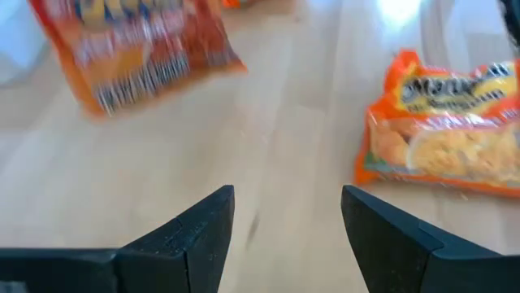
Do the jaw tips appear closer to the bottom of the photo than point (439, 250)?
No
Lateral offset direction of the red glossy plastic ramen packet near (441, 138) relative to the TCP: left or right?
Right
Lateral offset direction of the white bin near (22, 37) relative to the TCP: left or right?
Left
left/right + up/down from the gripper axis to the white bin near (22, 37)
27.6 centimeters to the left / 7.4 centimeters up
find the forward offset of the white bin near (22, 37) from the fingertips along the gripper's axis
About 21.6 centimeters
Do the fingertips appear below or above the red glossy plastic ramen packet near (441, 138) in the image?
Below
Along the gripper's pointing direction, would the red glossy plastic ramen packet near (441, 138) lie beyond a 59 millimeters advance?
Yes
